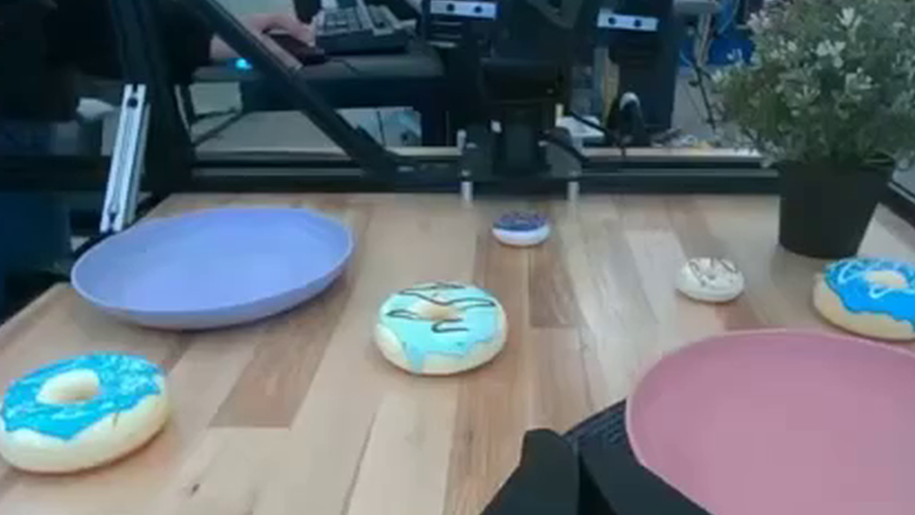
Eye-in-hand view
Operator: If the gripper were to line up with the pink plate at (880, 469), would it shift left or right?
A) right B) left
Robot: A
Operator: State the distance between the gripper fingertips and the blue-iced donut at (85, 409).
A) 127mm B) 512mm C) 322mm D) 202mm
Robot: C
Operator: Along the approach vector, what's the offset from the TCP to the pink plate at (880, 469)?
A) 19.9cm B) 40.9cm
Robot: A
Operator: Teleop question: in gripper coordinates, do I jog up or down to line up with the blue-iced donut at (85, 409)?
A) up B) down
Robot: B
